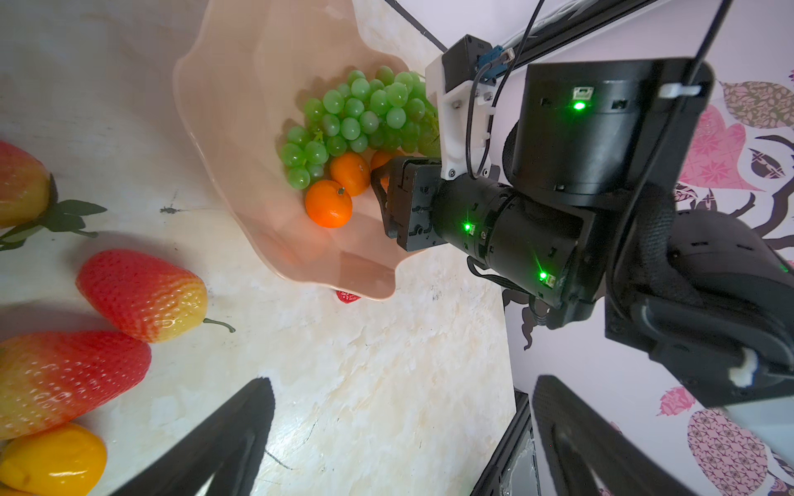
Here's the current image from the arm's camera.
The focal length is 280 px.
Operator: Gripper-to-fruit bowl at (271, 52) alignment offset, please. Round it. Answer in a sentence.
Robot: To aim the arm at the fruit bowl, jog it 11 centimeters to the left and 11 centimeters up.
Operator: would 10 centimeters of forward travel leave the gripper short of the fruit bowl
Robot: Yes.
Operator: How far are the fingers' ends from the small strawberry at (144, 293)? Round it. Answer in a sentence.
Robot: The small strawberry at (144, 293) sits 15 centimeters from the gripper's fingertips.
